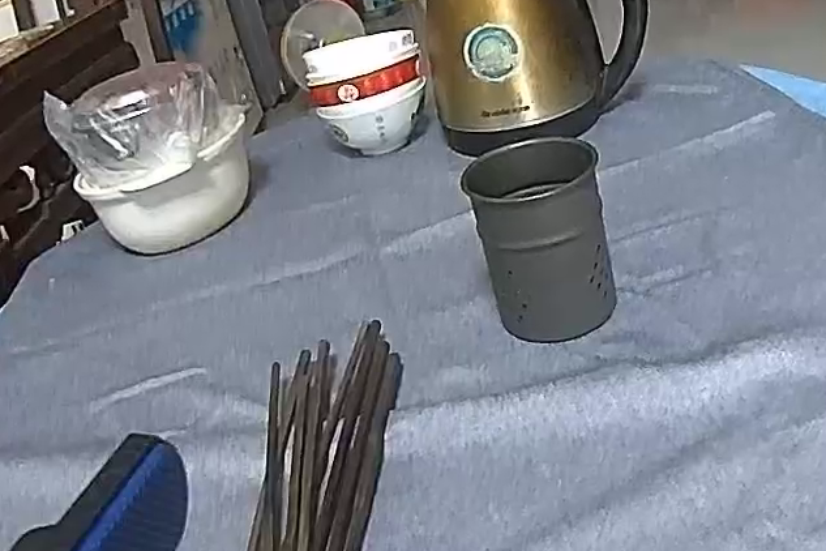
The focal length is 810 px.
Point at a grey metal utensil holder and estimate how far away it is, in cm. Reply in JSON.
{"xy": [539, 238], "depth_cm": 44.1}
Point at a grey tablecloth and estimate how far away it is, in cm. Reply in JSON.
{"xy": [629, 461], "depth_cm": 37.5}
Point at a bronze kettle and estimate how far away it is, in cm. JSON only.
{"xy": [518, 48], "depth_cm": 69.0}
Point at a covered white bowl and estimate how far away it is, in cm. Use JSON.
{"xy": [165, 169], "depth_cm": 65.6}
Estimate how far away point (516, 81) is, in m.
0.699
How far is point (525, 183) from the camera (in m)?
0.503
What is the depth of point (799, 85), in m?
0.739
